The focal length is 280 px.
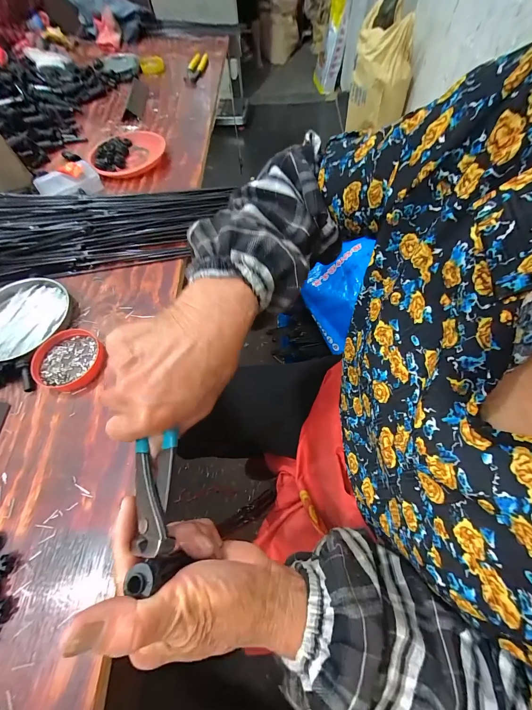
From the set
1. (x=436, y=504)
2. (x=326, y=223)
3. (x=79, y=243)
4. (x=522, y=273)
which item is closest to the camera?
(x=522, y=273)

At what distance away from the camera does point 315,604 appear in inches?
7.50

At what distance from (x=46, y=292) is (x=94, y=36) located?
1.14 metres

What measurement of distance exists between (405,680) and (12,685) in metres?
0.30

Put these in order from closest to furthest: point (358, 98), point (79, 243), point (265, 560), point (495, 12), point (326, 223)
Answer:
point (265, 560), point (326, 223), point (79, 243), point (495, 12), point (358, 98)

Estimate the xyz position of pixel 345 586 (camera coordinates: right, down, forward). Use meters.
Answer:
(0.055, 0.159, 0.191)

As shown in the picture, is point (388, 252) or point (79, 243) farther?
point (79, 243)

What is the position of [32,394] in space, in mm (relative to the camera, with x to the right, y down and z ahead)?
(-286, 49, 341)

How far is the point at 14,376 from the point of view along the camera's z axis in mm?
340

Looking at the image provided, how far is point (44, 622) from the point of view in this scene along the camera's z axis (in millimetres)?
239

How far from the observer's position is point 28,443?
12.31 inches

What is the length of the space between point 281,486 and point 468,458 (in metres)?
0.41

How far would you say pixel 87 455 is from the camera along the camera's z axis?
0.992 ft

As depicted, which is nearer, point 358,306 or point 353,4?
point 358,306

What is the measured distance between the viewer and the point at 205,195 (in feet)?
1.51

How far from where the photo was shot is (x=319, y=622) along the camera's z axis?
0.606ft

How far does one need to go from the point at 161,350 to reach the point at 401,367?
0.17 metres

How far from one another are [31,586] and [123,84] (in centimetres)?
107.1

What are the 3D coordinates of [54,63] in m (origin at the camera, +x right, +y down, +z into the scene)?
(-0.576, -0.796, 0.759)

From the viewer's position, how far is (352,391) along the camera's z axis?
28.9 cm

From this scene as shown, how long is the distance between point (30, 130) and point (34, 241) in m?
0.41

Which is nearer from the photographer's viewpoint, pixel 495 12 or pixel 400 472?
pixel 400 472

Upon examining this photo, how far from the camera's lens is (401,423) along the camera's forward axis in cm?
21.5
